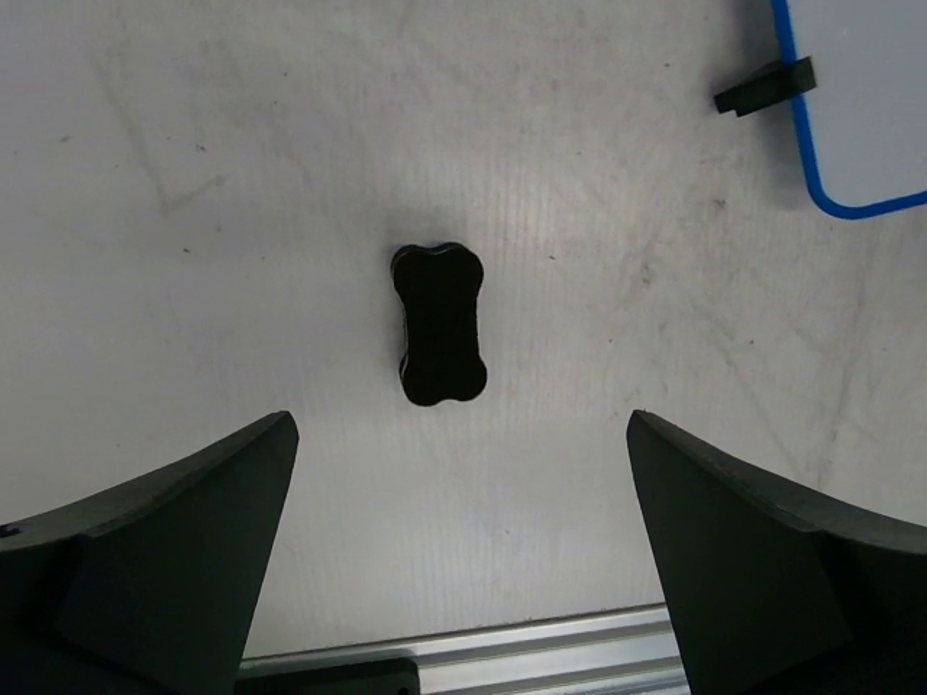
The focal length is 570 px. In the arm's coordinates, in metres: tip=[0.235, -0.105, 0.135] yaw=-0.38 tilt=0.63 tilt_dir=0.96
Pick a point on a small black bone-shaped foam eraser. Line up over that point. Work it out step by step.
Small black bone-shaped foam eraser: pixel (436, 281)
Going straight down, the gripper lands at: (425, 332)
Gap right in the image: about 0.005 m
Gap up in the image: about 0.022 m
Image right, in the arm's axes = (cos(yaw), sin(yaw)) = (cos(-0.38), sin(-0.38)) = (0.929, -0.371)
Image up, in the arm's axes = (-sin(yaw), cos(yaw)) = (0.371, 0.929)
Move = gap right * image right + gap up * image up = 0.005 * (0.929, -0.371) + 0.022 * (0.371, 0.929) = (0.013, 0.019) m
New position = tip + move = (0.235, -0.105) + (0.013, 0.019) = (0.248, -0.086) m
Distance to move = sqrt(0.013^2 + 0.019^2) = 0.023 m
Lined up already (within 0.02 m)? 0.023 >= 0.02, so no
